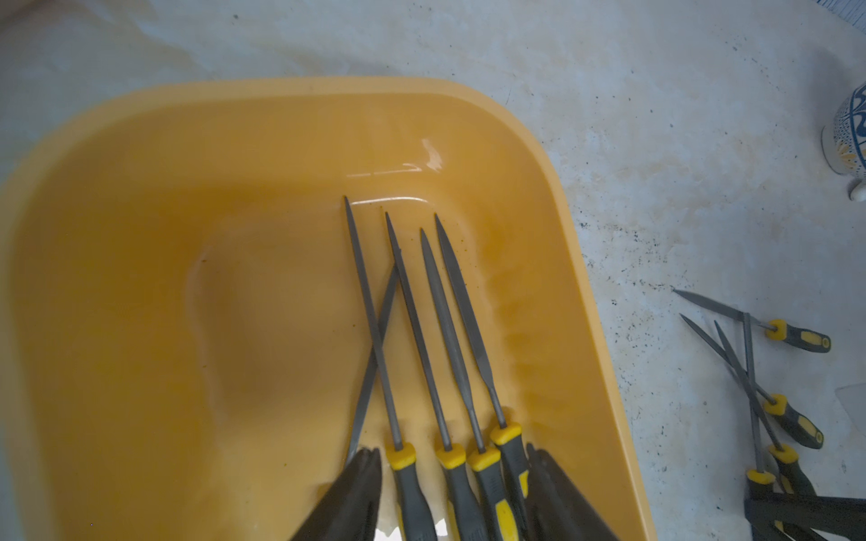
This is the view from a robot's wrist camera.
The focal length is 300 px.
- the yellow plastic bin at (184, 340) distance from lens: 120 mm.
